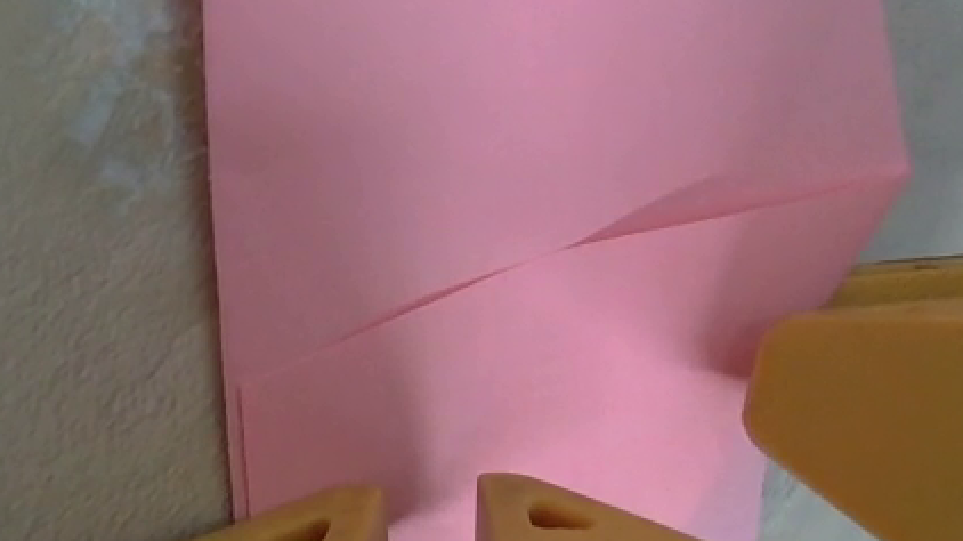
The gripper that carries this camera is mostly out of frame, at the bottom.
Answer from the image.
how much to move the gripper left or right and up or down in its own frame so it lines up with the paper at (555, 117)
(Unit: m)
Right: 0.014m and up: 0.037m.

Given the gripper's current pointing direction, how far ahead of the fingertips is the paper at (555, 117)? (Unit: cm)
1.9cm.

